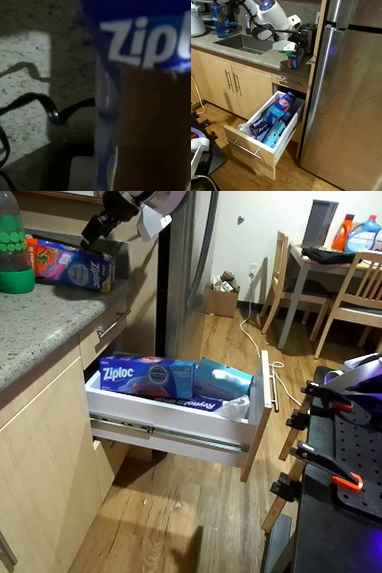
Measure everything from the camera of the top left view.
Prompt: How much distance lies between the Ziploc carton located at x=180, y=37 and point x=45, y=13, point to point? Reply in plain English.
Response: The straight-line distance between the Ziploc carton located at x=180, y=37 and point x=45, y=13 is 13.8 cm.

Prompt: How much distance lies between point x=34, y=127 and point x=43, y=183, point to point? Reply in plain English.
Response: The straight-line distance between point x=34, y=127 and point x=43, y=183 is 11.4 cm.

Prompt: How much distance lies between point x=65, y=43 and point x=45, y=48, point to point? Reply in plain English.
Response: The straight-line distance between point x=65, y=43 and point x=45, y=48 is 1.5 cm.

Prompt: How much distance lies between point x=52, y=14 and point x=58, y=65, point to point? Reply in plain English.
Response: The straight-line distance between point x=52, y=14 and point x=58, y=65 is 5.4 cm.

Prompt: Point x=58, y=65 vs point x=45, y=13: how much deeper into the scene is the first? Reply in plain English.
Response: Relative to point x=45, y=13, point x=58, y=65 is further back by 4.7 cm.

Prompt: Is point x=34, y=127 nearer the camera than the Ziploc carton located at x=180, y=37, or is it the reverse? Reply in plain English.
Response: Comparing point x=34, y=127 and the Ziploc carton located at x=180, y=37, the smaller distance from the camera belongs to the Ziploc carton located at x=180, y=37.

